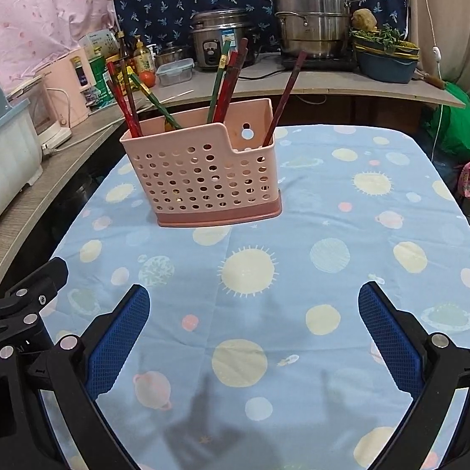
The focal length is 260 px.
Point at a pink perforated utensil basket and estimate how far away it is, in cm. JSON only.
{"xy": [200, 174], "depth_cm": 30.4}
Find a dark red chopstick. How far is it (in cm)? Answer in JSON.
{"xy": [303, 55], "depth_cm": 26.1}
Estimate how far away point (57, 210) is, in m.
0.610
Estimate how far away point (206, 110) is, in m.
0.309
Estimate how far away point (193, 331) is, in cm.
25.0
